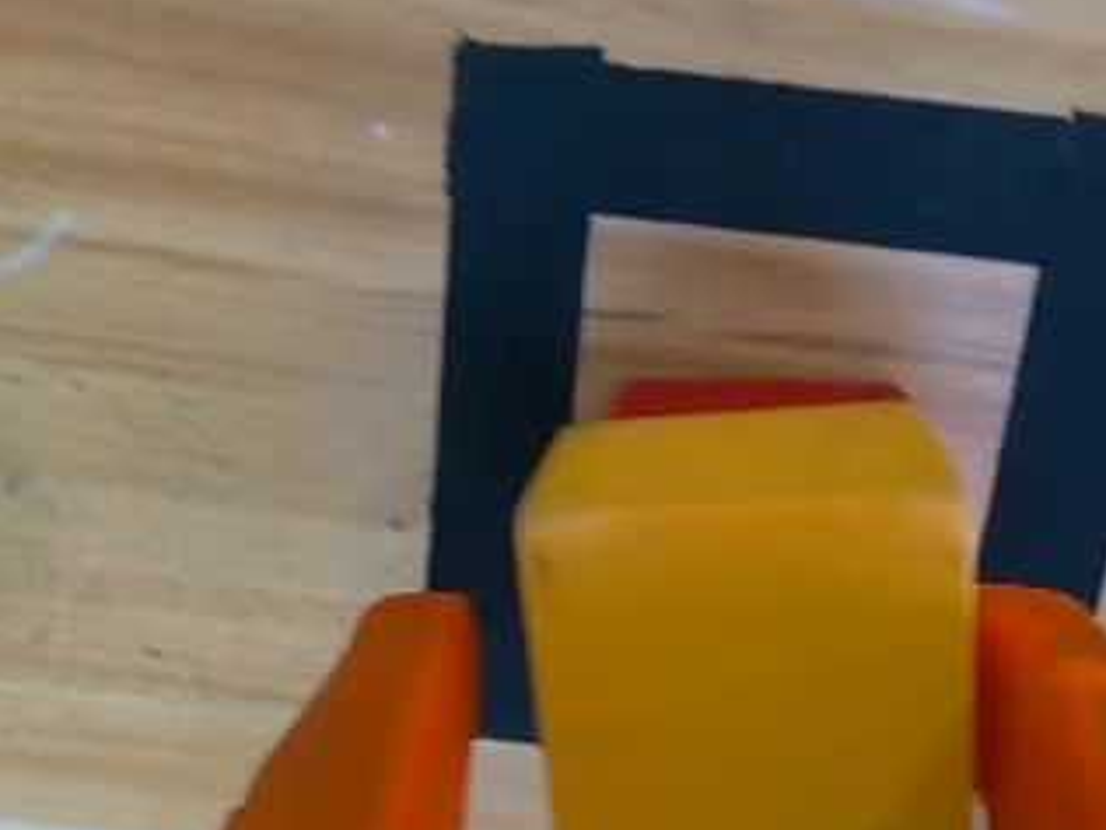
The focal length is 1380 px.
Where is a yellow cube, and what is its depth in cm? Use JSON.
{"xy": [747, 583], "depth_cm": 12.2}
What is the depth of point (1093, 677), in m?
0.121
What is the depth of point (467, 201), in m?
0.190
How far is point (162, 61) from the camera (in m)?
0.185
